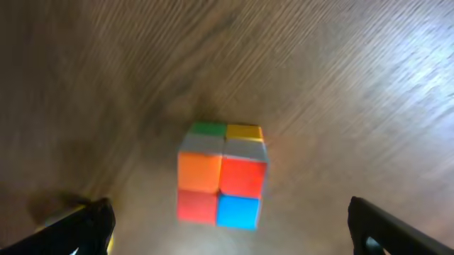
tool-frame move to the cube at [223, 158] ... left: 0.0 inches, up: 0.2 inches, forward: 1.3 inches
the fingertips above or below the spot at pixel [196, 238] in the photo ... above
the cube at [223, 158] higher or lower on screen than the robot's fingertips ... higher
